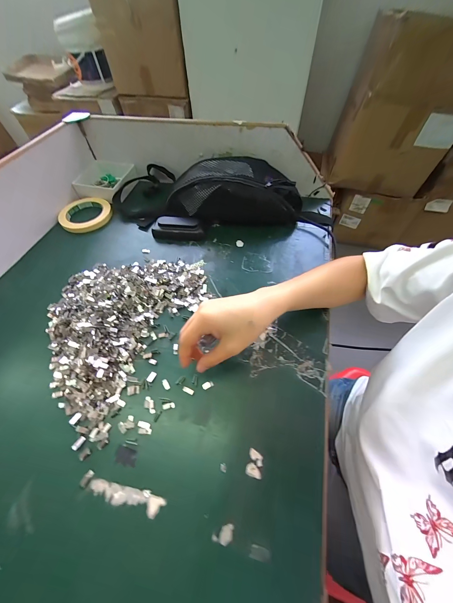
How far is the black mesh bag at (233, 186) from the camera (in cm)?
48.7
